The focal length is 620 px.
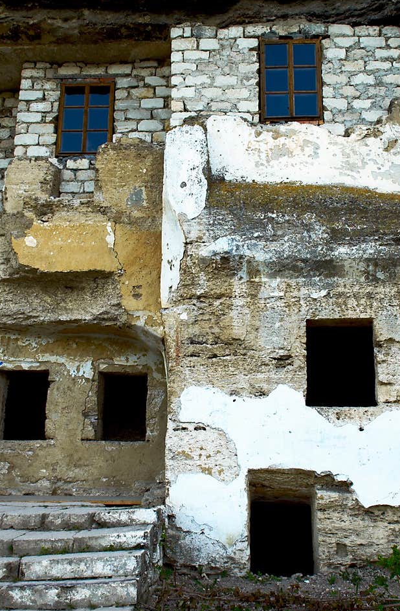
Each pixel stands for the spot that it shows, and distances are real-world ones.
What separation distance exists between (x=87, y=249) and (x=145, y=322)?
1027 millimetres

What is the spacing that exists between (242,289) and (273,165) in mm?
1543

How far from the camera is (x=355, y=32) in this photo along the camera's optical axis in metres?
8.11

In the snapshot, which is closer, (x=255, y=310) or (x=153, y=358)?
(x=255, y=310)

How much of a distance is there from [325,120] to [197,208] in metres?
2.45

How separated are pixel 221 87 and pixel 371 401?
456cm

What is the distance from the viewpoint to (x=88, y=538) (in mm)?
4858

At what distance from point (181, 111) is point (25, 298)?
118 inches

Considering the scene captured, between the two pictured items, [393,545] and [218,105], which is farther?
[218,105]

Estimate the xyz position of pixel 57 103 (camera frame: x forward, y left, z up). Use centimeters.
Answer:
(868, 193, 272)

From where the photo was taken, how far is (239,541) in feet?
17.7

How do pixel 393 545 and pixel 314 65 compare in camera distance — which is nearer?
pixel 393 545

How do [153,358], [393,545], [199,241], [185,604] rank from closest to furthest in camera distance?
[185,604] → [393,545] → [199,241] → [153,358]

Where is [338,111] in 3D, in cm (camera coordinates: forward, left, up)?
(774, -170, 237)

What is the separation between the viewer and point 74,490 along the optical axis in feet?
22.6

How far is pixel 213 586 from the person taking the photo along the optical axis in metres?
4.88

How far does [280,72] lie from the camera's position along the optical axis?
8.03 metres

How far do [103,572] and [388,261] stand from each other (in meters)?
3.82

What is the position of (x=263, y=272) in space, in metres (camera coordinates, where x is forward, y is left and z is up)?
(6.11, -0.63, 0.32)

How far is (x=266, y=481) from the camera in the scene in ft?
18.7

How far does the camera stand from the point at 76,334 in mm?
7440

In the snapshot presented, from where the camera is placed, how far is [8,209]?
23.8 feet

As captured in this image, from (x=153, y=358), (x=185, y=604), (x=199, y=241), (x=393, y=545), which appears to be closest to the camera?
(x=185, y=604)
